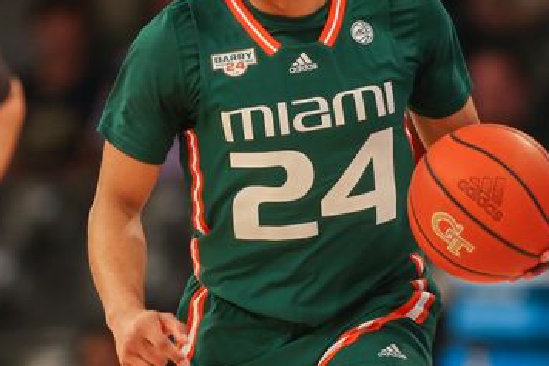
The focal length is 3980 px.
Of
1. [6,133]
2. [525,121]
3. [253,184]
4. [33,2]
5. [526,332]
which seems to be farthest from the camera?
[33,2]

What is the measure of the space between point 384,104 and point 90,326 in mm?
10652

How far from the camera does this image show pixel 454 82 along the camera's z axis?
10.4 metres

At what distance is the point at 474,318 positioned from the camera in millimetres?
17788

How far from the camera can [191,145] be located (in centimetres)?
1003

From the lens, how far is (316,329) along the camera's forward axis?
9.91 m

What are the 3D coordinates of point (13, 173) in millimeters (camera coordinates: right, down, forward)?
(-1483, -52, 22569)

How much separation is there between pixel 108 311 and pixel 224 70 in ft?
2.39

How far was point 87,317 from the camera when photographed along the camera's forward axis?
22.0 meters

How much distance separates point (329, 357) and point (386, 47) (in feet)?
2.71

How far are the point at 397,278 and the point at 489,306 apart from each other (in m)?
7.72

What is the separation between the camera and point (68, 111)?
74.4ft

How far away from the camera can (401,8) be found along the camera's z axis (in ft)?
33.5

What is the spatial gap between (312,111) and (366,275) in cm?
47

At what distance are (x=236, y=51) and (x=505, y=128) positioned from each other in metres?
0.75

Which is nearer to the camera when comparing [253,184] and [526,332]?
[253,184]

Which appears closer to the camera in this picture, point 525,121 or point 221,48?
point 221,48

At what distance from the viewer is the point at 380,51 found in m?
10.0

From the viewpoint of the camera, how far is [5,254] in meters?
22.1

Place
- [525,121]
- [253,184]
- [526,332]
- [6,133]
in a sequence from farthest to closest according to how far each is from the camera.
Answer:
[525,121]
[526,332]
[6,133]
[253,184]

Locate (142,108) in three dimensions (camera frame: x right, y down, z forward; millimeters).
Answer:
(-324, -182, 9764)

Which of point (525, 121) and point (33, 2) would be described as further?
point (33, 2)

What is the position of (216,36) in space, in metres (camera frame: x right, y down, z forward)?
(-0.14, -0.36, 9.91)
